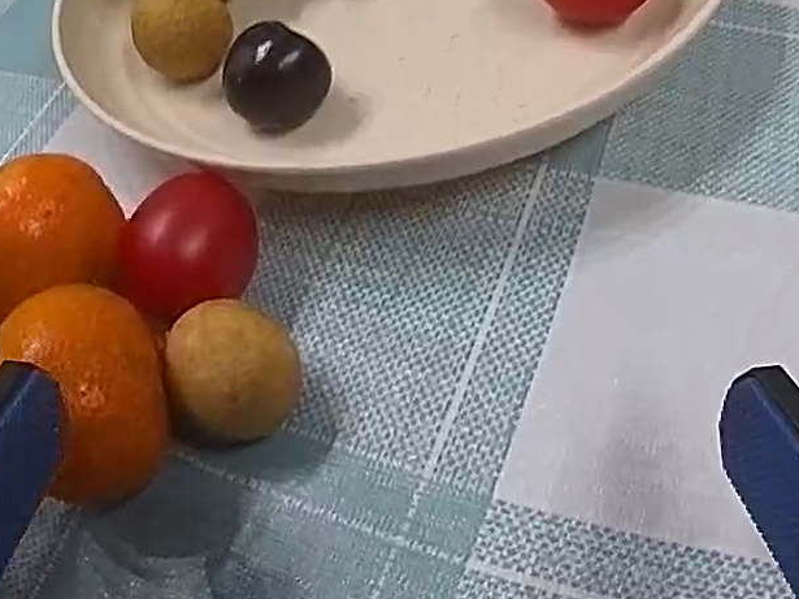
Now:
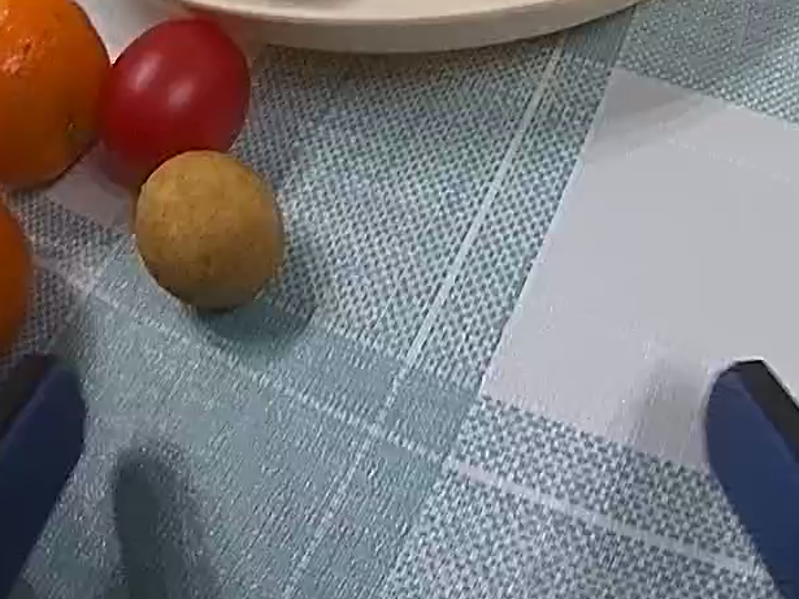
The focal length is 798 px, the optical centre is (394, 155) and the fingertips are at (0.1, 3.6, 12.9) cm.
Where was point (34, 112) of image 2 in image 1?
[59, 271]
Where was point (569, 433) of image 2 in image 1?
[580, 526]
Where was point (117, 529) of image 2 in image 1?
out of view
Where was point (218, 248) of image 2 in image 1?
[243, 386]
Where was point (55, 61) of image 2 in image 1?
[74, 224]
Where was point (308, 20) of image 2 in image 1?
[305, 169]
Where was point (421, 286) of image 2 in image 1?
[432, 404]
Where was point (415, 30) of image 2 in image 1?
[406, 167]
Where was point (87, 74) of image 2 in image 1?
[105, 234]
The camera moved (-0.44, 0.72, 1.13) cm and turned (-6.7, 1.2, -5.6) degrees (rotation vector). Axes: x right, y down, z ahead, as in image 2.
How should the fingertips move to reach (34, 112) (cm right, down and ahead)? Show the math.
In image 1: (59, 271)
Lens distortion: too large to triangulate
Depth ≈ 13.5 cm
Right of the camera ≈ -6.6 cm
Down from the camera ≈ -0.8 cm
From the fingertips = (right, down, depth) - fingertips = (-6.6, -0.8, 13.5) - (0.1, 3.6, 12.9) = (-6.7, -4.4, 0.6) cm
If I closed now, would that point be between the fingertips? no
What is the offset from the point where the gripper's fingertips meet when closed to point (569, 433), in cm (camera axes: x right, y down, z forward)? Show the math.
In image 1: (580, 526)
Lens distortion: too large to triangulate
Depth ≈ 11.9 cm
Right of the camera ≈ 2.8 cm
Down from the camera ≈ 4.4 cm
From the fingertips = (right, down, depth) - fingertips = (2.8, 4.4, 11.9) - (0.1, 3.6, 12.9) = (2.7, 0.8, -1.0) cm
If I closed now, would that point be between the fingertips? maybe
